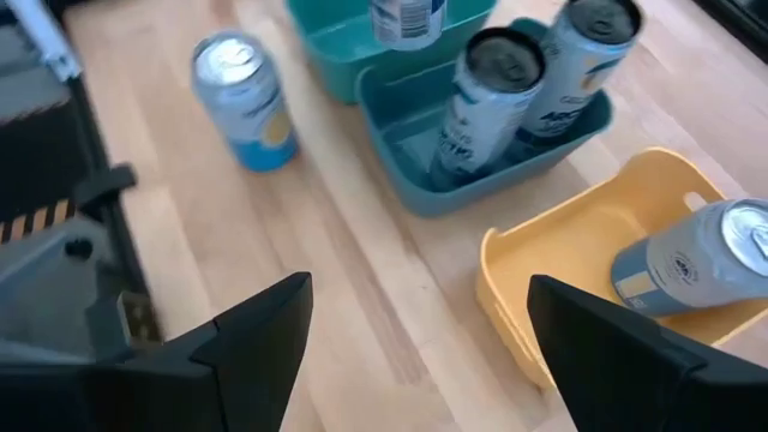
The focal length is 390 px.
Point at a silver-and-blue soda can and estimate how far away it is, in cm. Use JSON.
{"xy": [235, 82], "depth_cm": 28.3}
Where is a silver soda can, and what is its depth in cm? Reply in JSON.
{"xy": [499, 65], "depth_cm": 24.8}
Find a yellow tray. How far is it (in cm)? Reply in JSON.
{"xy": [564, 246], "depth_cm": 36.5}
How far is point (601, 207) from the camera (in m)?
0.376
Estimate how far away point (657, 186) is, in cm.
34.1
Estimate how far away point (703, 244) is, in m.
0.251
